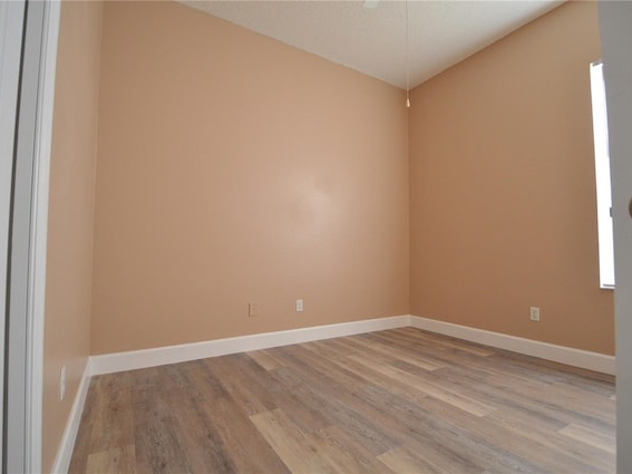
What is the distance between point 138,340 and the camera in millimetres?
2364

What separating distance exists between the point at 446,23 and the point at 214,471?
3701mm

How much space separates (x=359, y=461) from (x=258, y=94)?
9.69 feet

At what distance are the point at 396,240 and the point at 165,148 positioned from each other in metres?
2.72

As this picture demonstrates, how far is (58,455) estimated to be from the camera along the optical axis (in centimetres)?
115

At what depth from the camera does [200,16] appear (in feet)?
8.90

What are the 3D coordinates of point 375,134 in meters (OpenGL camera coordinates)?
(0.72, 1.25, -3.77)

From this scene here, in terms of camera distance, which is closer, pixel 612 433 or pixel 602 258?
pixel 612 433

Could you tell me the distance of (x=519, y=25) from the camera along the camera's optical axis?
286 cm

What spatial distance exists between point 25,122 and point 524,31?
373 centimetres

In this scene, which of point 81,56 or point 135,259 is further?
point 135,259

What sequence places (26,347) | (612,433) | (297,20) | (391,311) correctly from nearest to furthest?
(26,347) < (612,433) < (297,20) < (391,311)

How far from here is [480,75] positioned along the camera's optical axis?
3.20 m

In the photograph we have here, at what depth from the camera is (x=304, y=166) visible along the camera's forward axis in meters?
3.22

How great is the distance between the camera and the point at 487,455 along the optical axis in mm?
1348

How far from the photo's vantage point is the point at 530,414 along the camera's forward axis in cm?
169

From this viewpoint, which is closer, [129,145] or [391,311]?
[129,145]

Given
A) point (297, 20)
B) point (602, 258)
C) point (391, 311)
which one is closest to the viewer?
point (602, 258)

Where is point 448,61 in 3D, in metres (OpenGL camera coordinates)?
(1.46, 1.93, -3.42)

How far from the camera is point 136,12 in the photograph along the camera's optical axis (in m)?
2.46

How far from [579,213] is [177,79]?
344 centimetres

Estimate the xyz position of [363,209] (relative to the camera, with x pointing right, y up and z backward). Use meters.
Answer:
(0.56, 0.33, -3.64)

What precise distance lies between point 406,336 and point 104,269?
2893mm
